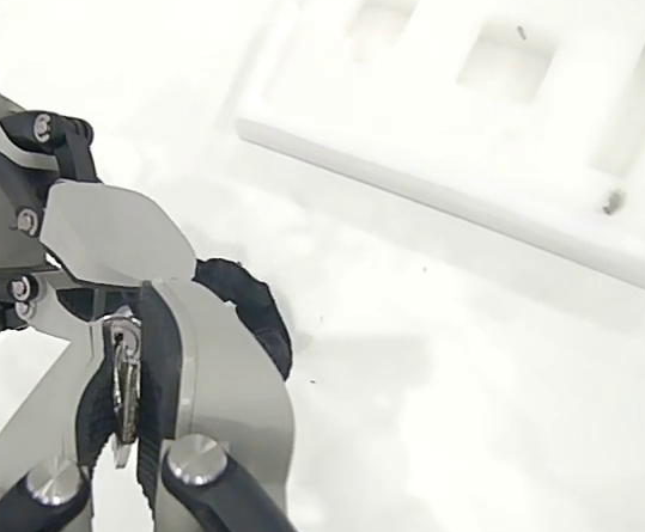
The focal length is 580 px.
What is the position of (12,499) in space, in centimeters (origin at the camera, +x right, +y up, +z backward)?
(-4.3, -3.3, -6.9)

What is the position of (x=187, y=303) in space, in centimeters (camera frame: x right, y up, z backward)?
(-2.7, -0.7, -11.3)

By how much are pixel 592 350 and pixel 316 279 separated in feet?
0.61

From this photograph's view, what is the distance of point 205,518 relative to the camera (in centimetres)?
7.4

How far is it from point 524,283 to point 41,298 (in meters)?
0.35

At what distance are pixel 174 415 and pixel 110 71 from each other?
49.0 cm

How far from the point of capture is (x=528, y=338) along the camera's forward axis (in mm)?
435

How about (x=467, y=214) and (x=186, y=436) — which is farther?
(x=467, y=214)

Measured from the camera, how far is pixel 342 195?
0.47 meters

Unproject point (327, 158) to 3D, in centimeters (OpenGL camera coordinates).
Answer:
(0.0, 7.8, -45.1)

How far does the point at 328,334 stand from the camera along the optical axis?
0.44 metres

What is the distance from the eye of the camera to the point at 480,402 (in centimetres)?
42.7

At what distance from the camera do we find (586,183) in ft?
1.38

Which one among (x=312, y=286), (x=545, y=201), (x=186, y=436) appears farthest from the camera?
(x=312, y=286)

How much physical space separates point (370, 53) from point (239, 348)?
390mm

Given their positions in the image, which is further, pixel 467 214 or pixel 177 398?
pixel 467 214

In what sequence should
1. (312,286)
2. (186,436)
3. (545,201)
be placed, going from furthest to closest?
(312,286)
(545,201)
(186,436)

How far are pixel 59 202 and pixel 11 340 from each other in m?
0.36

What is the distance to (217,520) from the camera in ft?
0.24

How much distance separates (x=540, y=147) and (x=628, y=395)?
169 millimetres

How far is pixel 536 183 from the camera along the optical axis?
16.61 inches

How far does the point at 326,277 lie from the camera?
0.45m

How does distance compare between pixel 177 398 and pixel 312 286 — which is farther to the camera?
pixel 312 286
